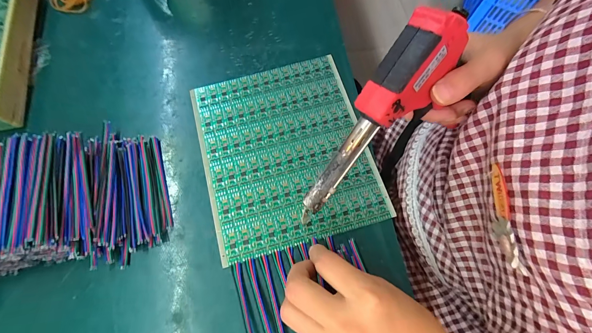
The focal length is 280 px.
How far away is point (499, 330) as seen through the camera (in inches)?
9.03

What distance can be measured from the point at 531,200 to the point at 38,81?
0.468 metres

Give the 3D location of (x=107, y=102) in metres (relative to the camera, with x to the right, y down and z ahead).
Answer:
(-0.206, -0.070, 0.308)

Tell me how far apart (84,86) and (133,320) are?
25.4 centimetres

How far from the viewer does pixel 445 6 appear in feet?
4.975

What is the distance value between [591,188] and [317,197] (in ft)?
0.523

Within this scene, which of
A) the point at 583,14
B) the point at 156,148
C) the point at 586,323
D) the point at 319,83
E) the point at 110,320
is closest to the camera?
the point at 586,323

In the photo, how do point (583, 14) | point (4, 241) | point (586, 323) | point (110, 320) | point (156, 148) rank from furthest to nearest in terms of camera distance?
point (156, 148) > point (110, 320) > point (4, 241) > point (583, 14) > point (586, 323)

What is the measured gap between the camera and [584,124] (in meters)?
0.159

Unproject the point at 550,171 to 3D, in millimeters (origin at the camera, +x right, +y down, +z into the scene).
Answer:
(153, 3, 169)

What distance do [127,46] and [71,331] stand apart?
29.7cm

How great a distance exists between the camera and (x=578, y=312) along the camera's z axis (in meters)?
0.155

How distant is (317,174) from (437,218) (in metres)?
0.148

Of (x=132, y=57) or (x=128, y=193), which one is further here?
(x=132, y=57)

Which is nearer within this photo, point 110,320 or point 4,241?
point 4,241

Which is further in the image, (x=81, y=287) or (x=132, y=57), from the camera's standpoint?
(x=132, y=57)

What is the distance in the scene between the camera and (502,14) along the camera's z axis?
1027 mm

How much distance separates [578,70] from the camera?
170 mm

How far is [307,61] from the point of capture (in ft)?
1.064

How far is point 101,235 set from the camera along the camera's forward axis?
0.240m

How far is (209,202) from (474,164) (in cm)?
24.6

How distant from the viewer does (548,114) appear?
0.180 meters

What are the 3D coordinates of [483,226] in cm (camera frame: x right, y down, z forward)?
(16.4, 5.3, 24.7)
